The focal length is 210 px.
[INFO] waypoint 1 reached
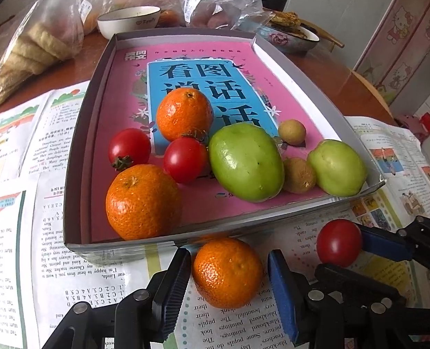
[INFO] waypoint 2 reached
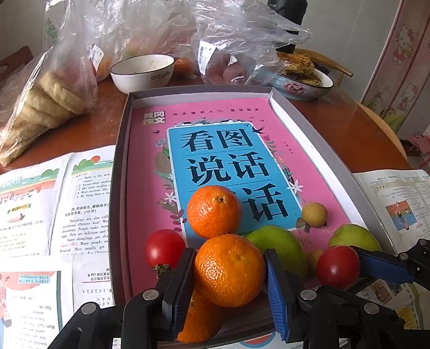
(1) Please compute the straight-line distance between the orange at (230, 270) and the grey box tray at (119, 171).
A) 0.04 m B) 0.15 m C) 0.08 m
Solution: B) 0.15 m
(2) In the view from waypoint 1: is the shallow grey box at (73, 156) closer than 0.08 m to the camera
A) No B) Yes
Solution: A) No
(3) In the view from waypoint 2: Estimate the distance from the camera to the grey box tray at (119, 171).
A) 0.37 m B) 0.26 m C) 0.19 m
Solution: C) 0.19 m
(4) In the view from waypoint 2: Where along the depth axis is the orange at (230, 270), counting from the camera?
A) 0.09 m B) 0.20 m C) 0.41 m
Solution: A) 0.09 m
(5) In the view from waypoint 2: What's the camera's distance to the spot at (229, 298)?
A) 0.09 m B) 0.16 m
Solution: A) 0.09 m
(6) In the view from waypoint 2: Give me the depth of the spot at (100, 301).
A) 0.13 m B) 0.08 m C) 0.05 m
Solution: A) 0.13 m
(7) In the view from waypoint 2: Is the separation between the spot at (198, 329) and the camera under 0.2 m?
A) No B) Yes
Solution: B) Yes
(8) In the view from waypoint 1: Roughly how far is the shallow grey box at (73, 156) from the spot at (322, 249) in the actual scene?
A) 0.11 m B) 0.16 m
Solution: B) 0.16 m
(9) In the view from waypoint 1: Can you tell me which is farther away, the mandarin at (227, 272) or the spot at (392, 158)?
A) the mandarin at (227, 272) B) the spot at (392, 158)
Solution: B) the spot at (392, 158)
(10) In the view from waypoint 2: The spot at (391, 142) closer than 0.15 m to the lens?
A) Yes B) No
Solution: B) No
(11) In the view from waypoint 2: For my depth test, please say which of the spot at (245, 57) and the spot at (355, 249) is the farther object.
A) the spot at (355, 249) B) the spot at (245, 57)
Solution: B) the spot at (245, 57)
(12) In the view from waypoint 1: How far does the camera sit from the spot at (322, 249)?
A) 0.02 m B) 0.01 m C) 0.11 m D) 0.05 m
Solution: C) 0.11 m
